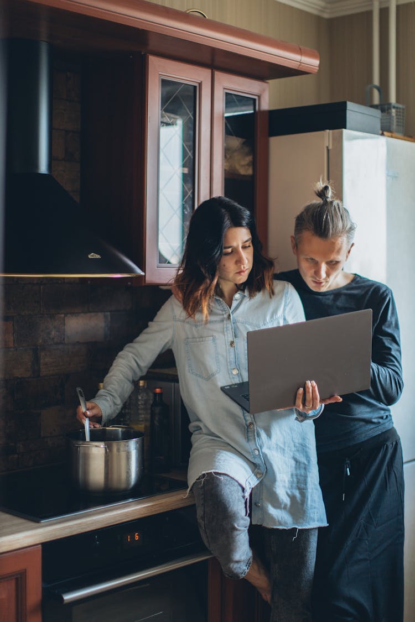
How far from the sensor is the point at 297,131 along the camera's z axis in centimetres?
257

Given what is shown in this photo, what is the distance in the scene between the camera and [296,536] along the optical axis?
2008mm

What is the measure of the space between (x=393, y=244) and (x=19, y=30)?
1423 mm

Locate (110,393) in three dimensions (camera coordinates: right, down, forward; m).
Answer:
(-0.28, 0.23, 2.10)

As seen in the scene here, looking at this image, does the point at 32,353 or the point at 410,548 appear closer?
the point at 32,353

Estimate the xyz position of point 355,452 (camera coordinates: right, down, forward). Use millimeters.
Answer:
(438, 420, 2188)

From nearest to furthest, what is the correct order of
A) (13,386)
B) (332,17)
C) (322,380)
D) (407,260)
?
(322,380)
(13,386)
(407,260)
(332,17)

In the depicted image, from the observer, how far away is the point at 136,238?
2.22m

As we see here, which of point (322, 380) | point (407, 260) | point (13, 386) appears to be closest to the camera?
point (322, 380)

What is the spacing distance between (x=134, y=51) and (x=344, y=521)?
4.97 feet

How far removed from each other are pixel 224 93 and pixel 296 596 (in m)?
1.56

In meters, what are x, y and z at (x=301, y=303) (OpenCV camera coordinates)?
(0.28, -0.02, 2.17)

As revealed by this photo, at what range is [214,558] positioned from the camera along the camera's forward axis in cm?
210

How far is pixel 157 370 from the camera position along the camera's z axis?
2.46 meters

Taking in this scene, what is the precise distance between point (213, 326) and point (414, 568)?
1373 millimetres

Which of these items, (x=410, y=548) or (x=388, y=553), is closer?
(x=388, y=553)

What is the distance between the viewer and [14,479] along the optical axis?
7.18 feet

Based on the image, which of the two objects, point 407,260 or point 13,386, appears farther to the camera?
point 407,260

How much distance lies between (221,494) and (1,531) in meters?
0.55

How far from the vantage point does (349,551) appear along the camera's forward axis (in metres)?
2.12

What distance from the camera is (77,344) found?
2.45 m

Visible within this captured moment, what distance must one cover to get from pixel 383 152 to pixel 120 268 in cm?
108

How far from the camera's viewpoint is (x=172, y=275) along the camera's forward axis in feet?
7.55
